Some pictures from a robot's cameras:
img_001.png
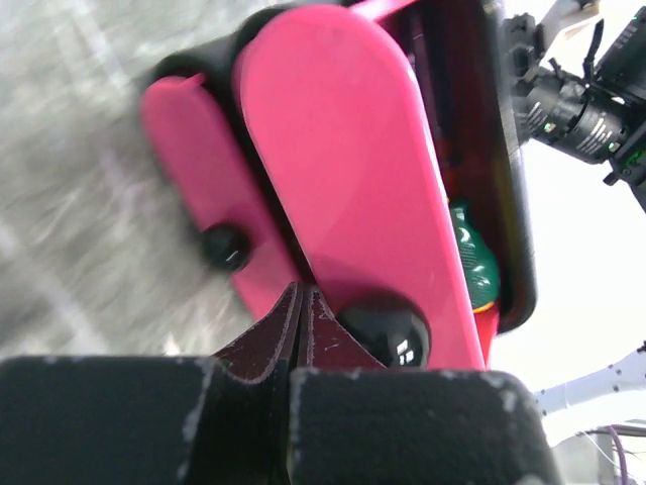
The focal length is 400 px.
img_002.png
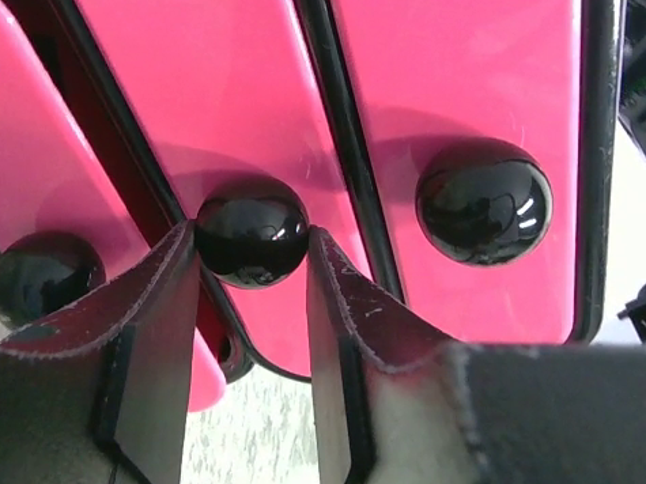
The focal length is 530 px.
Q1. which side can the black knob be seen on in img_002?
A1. right

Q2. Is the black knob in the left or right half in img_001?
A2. left

